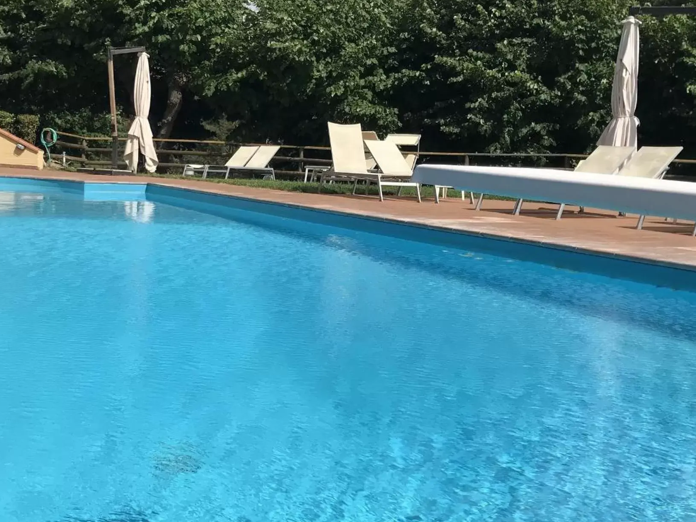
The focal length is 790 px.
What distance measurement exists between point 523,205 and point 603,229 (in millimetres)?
3616

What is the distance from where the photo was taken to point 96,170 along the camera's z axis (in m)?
17.9

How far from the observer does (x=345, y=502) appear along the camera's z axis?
2.92 meters

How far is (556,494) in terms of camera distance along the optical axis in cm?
306

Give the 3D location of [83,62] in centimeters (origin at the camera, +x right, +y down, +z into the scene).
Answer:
(-650, -488, 1900)

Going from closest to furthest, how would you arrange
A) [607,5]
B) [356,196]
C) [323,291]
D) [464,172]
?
[323,291] → [464,172] → [356,196] → [607,5]

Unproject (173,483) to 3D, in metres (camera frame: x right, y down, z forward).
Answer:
(-0.66, 0.84, 2.97)

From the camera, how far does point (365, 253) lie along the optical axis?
28.0ft

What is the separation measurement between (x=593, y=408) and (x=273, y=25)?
46.5ft

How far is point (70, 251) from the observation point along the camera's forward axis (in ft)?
25.8

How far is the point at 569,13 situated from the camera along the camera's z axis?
49.9 feet

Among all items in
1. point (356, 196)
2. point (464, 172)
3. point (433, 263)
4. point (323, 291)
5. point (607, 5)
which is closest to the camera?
point (323, 291)

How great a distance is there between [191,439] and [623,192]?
5.84m

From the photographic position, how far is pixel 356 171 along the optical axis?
11795 millimetres

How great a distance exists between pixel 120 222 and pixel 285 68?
25.5ft

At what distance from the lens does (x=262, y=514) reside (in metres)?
2.79

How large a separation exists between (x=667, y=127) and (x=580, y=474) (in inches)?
551

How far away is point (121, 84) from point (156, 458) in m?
18.3

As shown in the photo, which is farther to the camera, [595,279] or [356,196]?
[356,196]

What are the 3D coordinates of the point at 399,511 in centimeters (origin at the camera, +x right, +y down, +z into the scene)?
(18, 89, 287)

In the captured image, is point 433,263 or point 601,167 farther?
point 601,167

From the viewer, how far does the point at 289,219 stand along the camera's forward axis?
424 inches

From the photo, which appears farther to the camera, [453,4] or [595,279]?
[453,4]
